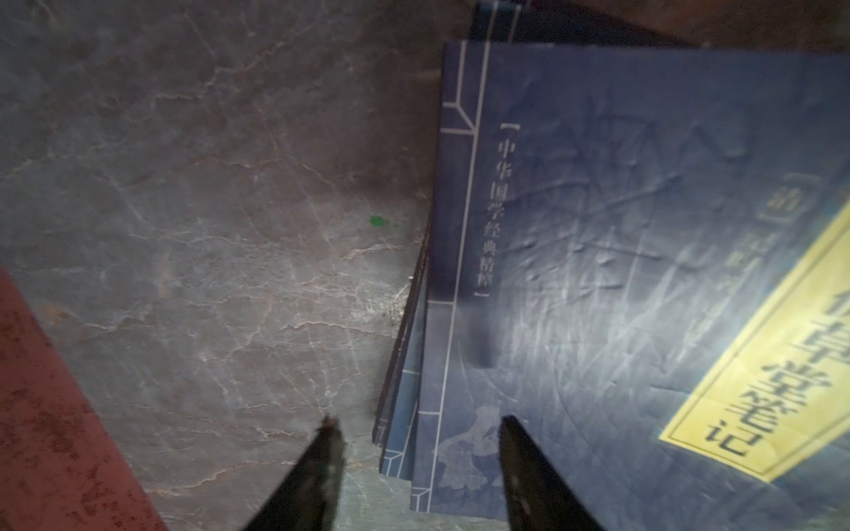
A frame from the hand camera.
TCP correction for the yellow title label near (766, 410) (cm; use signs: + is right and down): 9.9, -1.4
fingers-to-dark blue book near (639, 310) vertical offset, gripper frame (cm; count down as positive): -3.7
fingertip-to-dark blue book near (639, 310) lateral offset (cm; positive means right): 6.3
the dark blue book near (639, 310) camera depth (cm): 8.7
